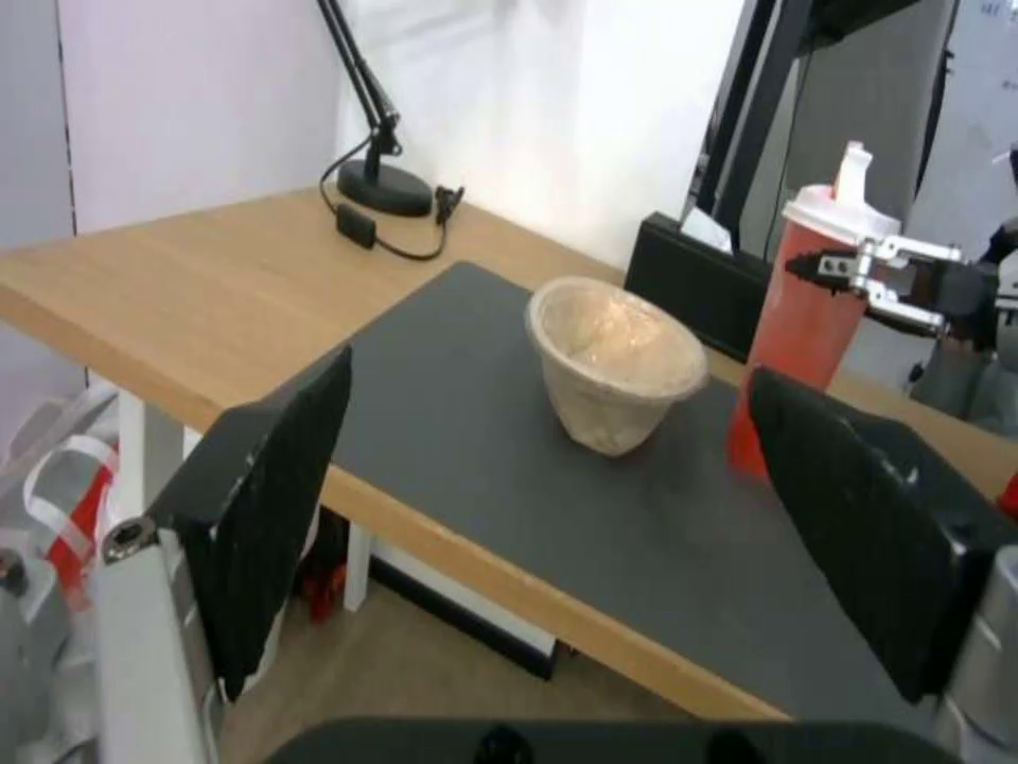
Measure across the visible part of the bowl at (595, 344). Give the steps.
Real size ≈ 13.9 cm
Endpoints: (542, 287), (662, 417)
Apparent size = sqrt((662 - 542)^2 + (417 - 287)^2) = 177 px
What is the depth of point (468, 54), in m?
0.901
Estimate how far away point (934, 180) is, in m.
2.241
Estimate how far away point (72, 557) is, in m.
0.847
